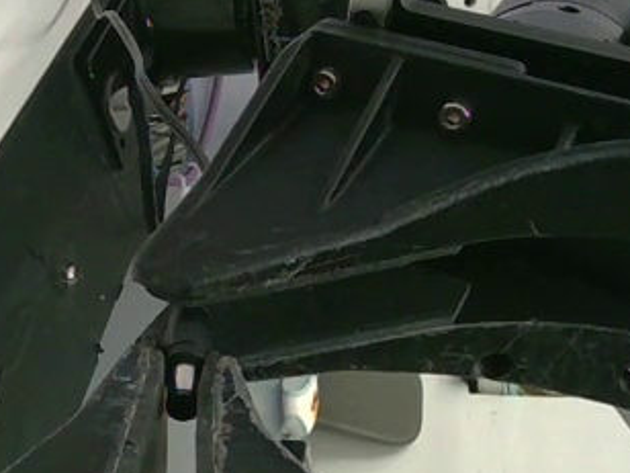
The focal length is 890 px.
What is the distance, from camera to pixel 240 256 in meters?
0.156

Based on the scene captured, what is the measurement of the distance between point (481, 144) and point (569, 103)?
1.8 centimetres

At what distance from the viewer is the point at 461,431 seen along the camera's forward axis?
2.827 m

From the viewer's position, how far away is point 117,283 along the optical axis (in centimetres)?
47.1

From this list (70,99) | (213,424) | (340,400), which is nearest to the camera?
(213,424)

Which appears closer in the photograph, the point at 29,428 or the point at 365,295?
the point at 365,295

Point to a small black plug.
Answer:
[185,375]

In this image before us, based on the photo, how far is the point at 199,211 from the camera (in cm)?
16.2

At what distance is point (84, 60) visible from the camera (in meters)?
0.432

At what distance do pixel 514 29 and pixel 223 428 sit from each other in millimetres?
130

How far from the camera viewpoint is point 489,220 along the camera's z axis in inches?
6.84

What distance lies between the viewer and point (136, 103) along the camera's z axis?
48.0cm

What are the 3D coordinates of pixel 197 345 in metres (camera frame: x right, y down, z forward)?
(-0.020, 0.019, 0.149)

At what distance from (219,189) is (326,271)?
0.026m

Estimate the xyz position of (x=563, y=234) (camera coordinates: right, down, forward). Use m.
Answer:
(0.048, 0.000, 0.180)

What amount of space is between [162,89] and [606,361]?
1.240 ft

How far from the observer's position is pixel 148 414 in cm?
11.0

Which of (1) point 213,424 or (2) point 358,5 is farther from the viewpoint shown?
(2) point 358,5
